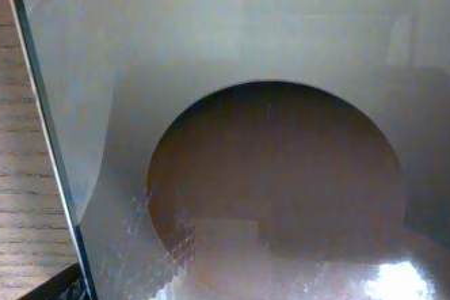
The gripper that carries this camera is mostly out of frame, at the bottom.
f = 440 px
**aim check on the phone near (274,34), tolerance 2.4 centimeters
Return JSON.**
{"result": false}

